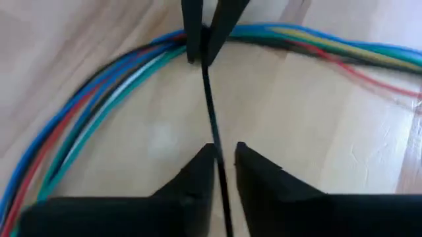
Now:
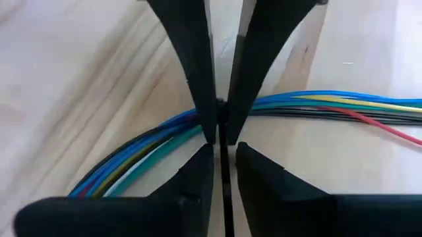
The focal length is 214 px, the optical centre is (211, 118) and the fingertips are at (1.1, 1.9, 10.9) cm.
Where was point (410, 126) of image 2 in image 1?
[363, 66]
